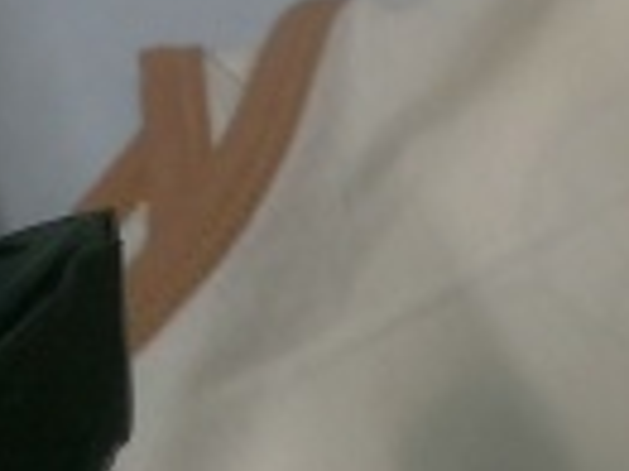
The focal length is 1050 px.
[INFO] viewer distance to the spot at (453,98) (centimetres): 18.8
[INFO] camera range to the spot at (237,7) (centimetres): 21.4
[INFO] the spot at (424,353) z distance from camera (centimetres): 16.6
